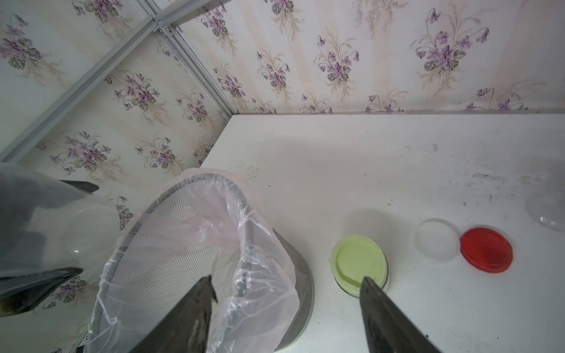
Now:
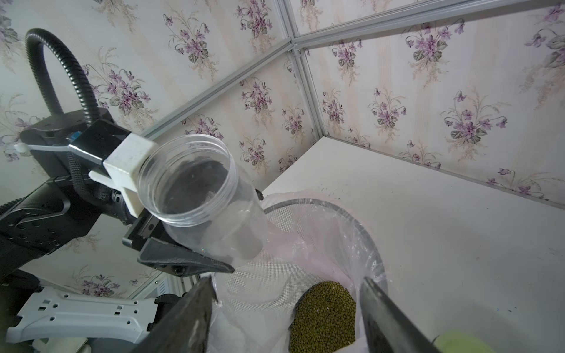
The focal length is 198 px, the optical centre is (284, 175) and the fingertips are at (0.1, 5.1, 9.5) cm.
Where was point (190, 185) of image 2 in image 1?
out of view
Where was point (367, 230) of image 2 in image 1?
[237, 184]
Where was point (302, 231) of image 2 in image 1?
[203, 211]
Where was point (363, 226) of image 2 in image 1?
[234, 182]
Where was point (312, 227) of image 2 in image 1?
[208, 204]
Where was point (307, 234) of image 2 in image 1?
[210, 213]
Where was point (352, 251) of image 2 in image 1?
[229, 209]
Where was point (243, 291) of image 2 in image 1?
[155, 297]
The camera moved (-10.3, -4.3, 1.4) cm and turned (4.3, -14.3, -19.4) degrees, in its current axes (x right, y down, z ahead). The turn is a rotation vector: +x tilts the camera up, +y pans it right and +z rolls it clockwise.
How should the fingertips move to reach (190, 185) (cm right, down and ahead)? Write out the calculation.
Same point in image 1: out of view, so can't triangulate
Depth ≈ 15.8 cm
Right of the camera = (x - centre x) * depth / focal length = (190 - 284) * 15.8 / 198 = -7.5 cm
Down from the camera = (y - centre y) * depth / focal length = (185 - 175) * 15.8 / 198 = 0.8 cm
From the fingertips = (right, down, depth) - fingertips = (-7.5, 0.8, 15.8) - (0.1, 5.1, 9.5) = (-7.6, -4.3, 6.3) cm
Would the fingertips close on that exact spot? no
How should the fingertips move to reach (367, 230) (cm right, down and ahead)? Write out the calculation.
Same point in image 1: (237, 184)
Lens distortion: small
Without the rotation = (237, 184) rotated by (-4.3, 14.3, 19.4) degrees = (284, 191)
Shift in x = 284 - 367 = -83 px
Pixels from centre = 284 - 284 = 0 px
Depth = (focal length * move right - pixels from centre * move ahead) / shift = (198 * (-10.3) - 0 * 1.4) / (-83) = (-2039.4 - 0) / (-83) = -2039.4 / (-83) = 24.6 cm
Right of the camera ≈ 10.3 cm
Down from the camera ≈ 6.4 cm
From the fingertips = (right, down, depth) - fingertips = (10.3, 6.4, 24.6) - (0.1, 5.1, 9.5) = (10.2, 1.3, 15.1) cm
Would the fingertips close on that exact spot? no
